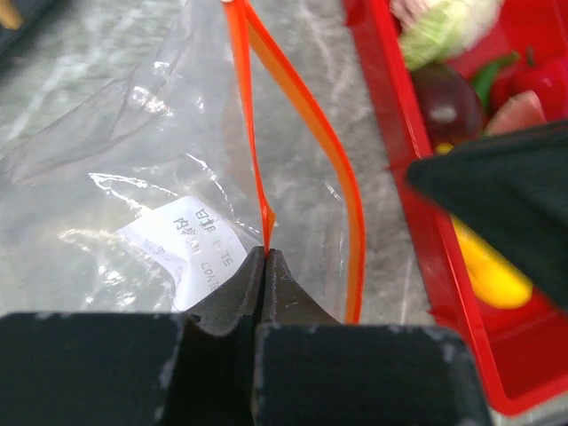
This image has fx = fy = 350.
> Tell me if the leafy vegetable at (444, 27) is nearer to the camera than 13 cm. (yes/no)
no
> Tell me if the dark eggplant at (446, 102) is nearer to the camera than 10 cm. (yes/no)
no
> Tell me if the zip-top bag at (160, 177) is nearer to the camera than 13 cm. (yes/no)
no
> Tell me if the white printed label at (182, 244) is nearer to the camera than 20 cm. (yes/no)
no
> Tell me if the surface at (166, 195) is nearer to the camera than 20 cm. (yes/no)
no
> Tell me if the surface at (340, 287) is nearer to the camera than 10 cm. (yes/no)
no
